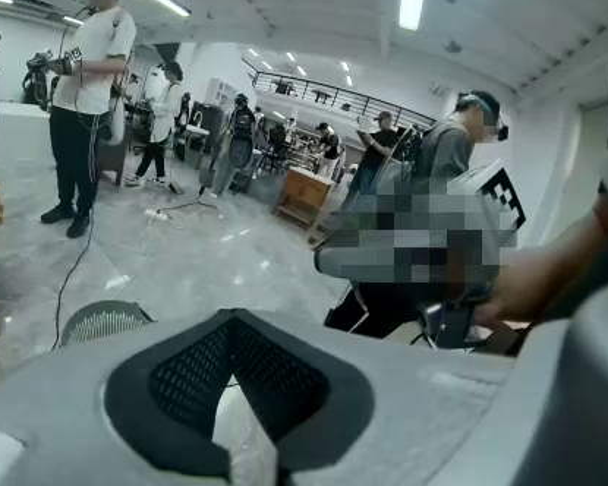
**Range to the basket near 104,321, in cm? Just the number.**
65

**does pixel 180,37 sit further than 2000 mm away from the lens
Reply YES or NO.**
YES

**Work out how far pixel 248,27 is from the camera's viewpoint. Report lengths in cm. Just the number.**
254

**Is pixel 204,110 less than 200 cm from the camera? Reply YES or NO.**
NO

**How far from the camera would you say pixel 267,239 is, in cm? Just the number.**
241

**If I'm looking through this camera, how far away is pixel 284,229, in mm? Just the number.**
2886

